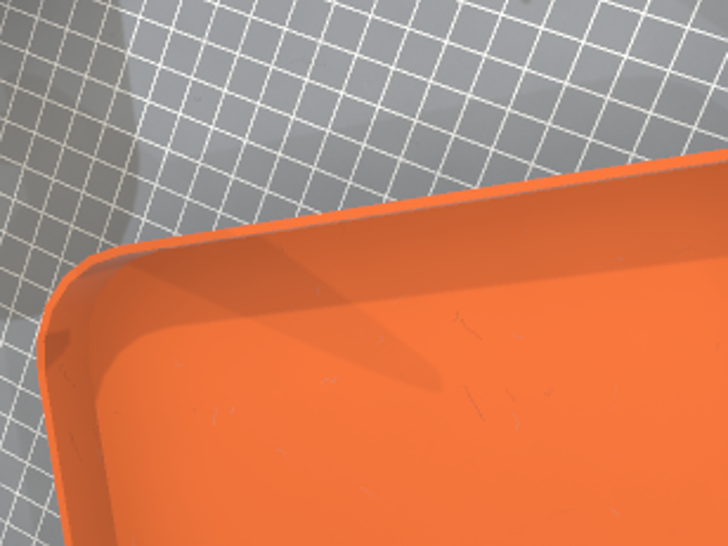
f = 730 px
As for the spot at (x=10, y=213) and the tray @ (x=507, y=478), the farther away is the spot at (x=10, y=213).
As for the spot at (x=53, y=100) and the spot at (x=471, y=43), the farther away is the spot at (x=53, y=100).
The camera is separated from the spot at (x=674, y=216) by nineteen centimetres.
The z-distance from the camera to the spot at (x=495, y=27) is twenty centimetres.
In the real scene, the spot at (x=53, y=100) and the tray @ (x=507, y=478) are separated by eighteen centimetres, point to point.
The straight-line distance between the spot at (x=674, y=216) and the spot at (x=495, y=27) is seven centimetres.
